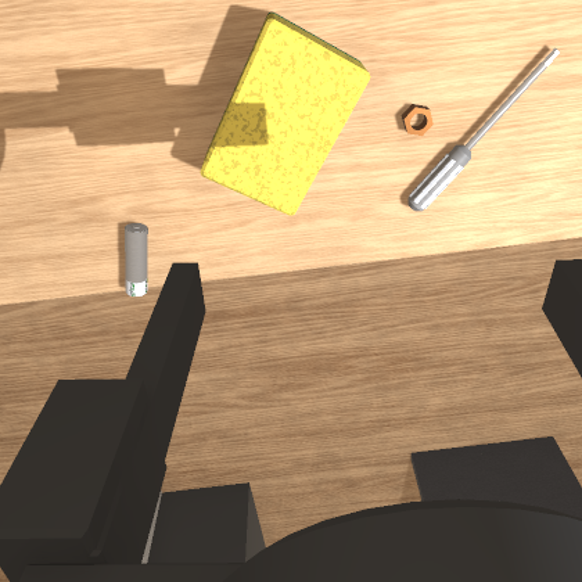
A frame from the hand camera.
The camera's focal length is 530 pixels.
The estimated depth of the nut at (421, 125) from the camera is 0.313 m.
Measured in 3D, the distance from the spot at pixel (487, 155) to the sponge at (283, 115) is 0.140 m.
Comparing how far the sponge at (283, 115) and the spot at pixel (488, 441) are from the camera, the nearer is the sponge at (283, 115).
The distance from the camera to the screwdriver at (463, 153) is 0.314 m.
The depth of the spot at pixel (420, 370) exceeds that of the spot at pixel (487, 155) by 1.265 m.
Straight-line distance, the nut at (421, 125) to the screwdriver at (463, 153): 0.031 m.
